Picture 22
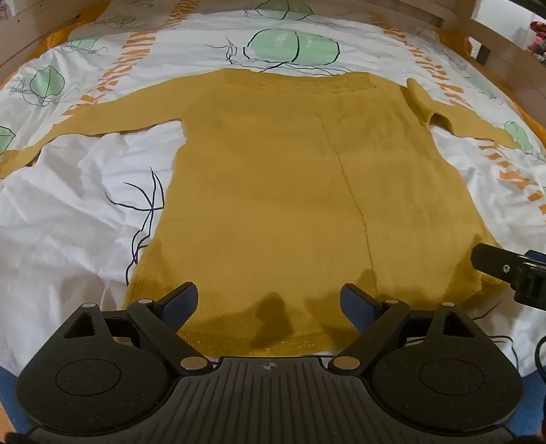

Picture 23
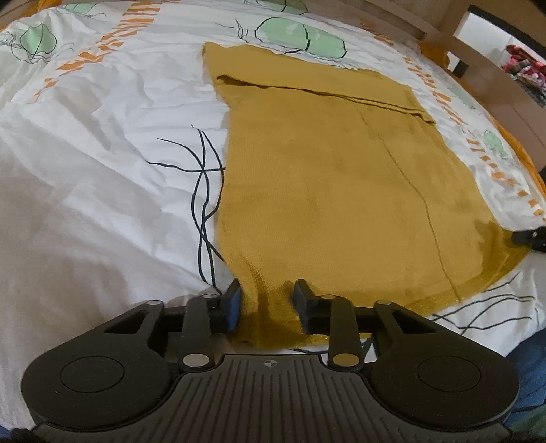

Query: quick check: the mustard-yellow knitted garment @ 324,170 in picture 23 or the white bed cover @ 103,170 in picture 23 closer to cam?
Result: The closer one is the white bed cover.
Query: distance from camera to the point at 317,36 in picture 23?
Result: About 52.4 cm from the camera.
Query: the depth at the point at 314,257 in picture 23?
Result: About 17.6 cm from the camera.
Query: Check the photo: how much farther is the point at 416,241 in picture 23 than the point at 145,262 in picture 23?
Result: Just about 8.2 cm.
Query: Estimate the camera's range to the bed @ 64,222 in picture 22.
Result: It's 19.9 cm away.
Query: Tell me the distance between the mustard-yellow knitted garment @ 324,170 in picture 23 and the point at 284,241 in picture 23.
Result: 9.1 cm
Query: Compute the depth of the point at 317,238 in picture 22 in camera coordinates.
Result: Close to 23.8 cm.
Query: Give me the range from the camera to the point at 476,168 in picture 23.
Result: 35.4 cm or so.
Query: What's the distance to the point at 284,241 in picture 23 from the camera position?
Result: 17.6 cm or so.
